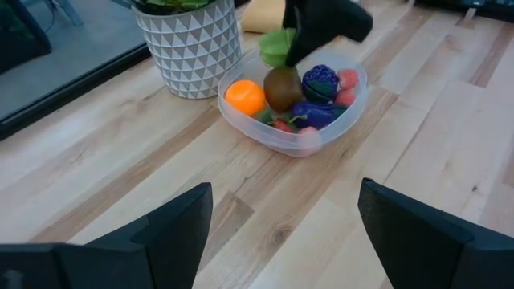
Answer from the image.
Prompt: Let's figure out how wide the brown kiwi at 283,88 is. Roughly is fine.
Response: About 2 inches

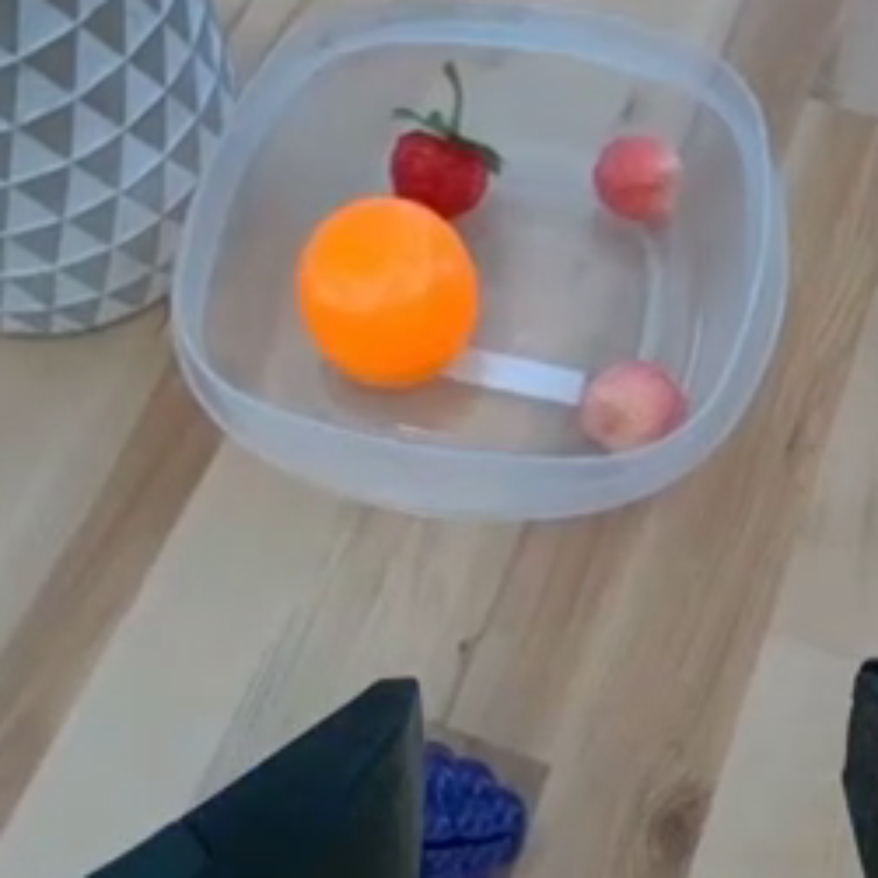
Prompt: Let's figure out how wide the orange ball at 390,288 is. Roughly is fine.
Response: About 2 inches

